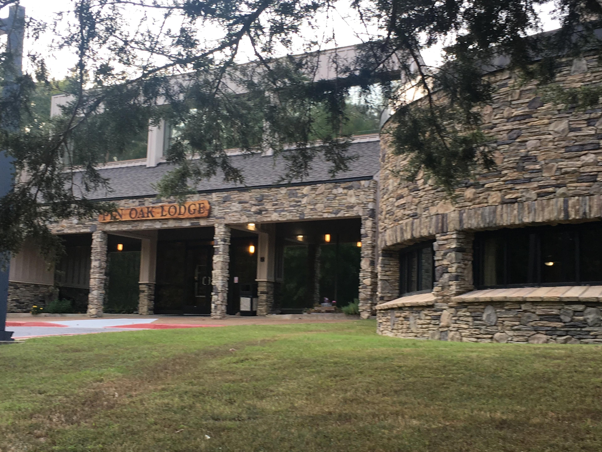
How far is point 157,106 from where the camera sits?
8281mm

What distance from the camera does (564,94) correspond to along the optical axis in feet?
25.7

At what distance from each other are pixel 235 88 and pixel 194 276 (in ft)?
55.5

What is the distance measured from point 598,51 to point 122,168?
73.6ft

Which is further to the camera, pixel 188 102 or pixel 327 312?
pixel 327 312

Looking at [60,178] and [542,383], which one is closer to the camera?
[542,383]

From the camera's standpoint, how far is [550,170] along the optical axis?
35.0 feet

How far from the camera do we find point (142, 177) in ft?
82.7

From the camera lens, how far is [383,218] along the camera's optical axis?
1491 centimetres

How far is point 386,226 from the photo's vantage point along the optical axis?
1459 cm

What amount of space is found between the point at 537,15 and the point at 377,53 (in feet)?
6.03

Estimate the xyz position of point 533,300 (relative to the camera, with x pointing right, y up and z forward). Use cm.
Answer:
(366, -117, 1034)

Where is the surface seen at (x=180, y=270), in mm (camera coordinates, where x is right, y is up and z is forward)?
(-4807, -1756, 26094)

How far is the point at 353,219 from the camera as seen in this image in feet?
72.2

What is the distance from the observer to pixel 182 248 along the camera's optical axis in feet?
85.7

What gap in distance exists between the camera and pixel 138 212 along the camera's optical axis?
22719 millimetres

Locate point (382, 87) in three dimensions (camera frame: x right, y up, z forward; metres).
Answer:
(0.99, 1.68, 7.96)

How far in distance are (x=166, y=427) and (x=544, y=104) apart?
7.92 meters

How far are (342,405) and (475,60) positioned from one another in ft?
14.1

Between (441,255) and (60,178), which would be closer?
(60,178)

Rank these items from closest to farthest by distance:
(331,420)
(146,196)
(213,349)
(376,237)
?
(331,420) < (213,349) < (376,237) < (146,196)

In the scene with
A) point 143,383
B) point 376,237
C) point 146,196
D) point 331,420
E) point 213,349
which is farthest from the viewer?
point 146,196

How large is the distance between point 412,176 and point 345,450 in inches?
143
